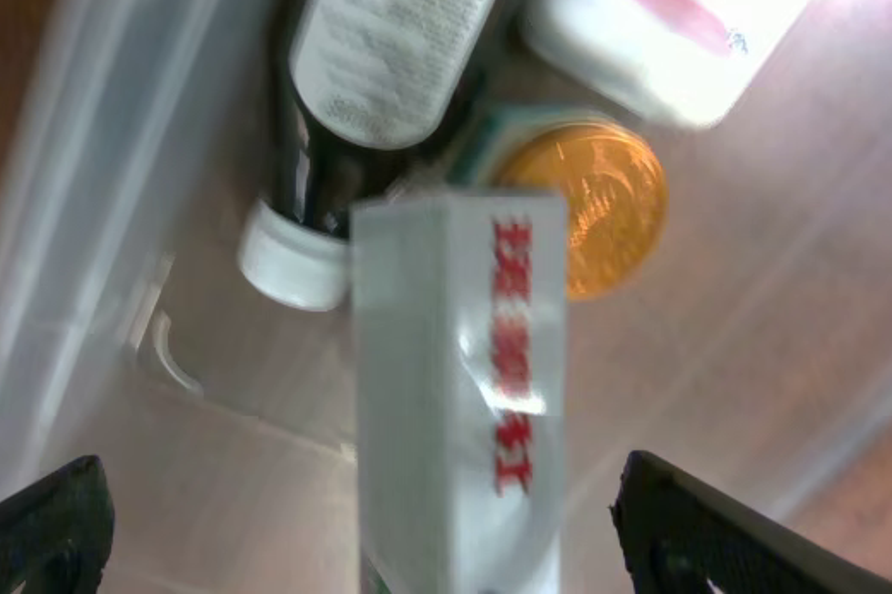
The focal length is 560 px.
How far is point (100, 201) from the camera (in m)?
0.17
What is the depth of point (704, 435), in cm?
22.3
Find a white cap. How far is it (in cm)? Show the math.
Pixel: (293, 261)
Edge pixels: (276, 300), (310, 229)
Size in pixels = sqrt((310 - 276)^2 + (300 - 229)^2) = 79 px
Actual size ≈ 2.1 cm
Depth = focal length * actual size / size in pixels = 560 * 2.1 / 79 = 14.9 cm
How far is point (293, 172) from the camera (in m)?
0.14
